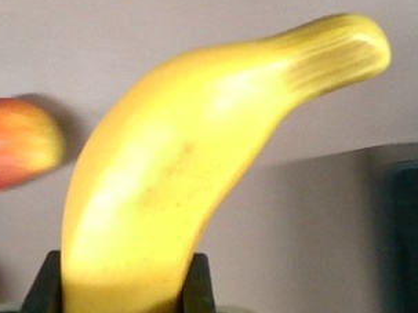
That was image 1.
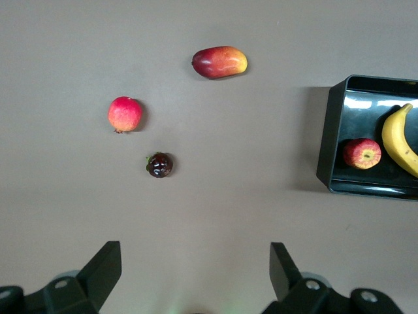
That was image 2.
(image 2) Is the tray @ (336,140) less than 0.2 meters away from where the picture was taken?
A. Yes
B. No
B

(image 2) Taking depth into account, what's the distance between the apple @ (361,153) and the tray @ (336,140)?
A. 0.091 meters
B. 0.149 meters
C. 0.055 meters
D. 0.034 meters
A

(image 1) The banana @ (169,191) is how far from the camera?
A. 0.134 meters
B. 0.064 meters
A

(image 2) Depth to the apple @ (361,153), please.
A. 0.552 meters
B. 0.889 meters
A

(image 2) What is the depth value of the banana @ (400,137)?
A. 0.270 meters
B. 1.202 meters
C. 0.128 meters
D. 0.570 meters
D

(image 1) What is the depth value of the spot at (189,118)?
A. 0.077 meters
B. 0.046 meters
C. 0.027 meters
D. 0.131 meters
D

